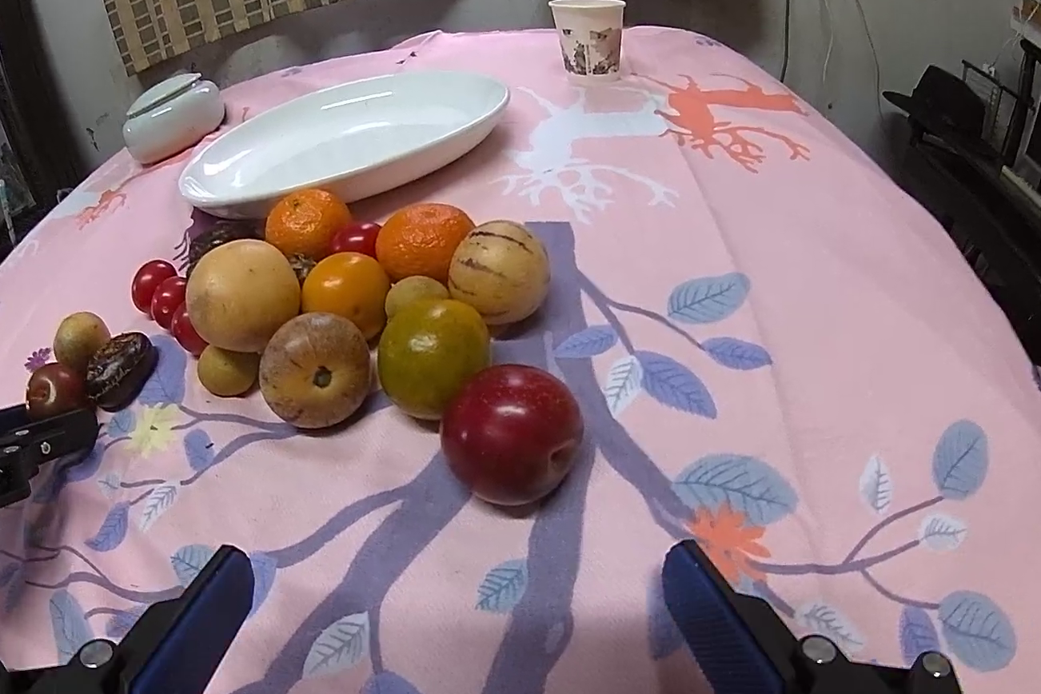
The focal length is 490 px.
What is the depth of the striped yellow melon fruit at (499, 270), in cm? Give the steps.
True size ~ 3.7 cm
Endpoints: (461, 242), (541, 301)
Apparent size = sqrt((541 - 461)**2 + (301 - 242)**2) = 99 px
Distance = focal length * true size / apparent size = 490 * 3.7 / 99 = 18.3 cm
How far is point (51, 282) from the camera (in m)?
0.32
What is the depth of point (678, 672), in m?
0.11
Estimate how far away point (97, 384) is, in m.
0.20
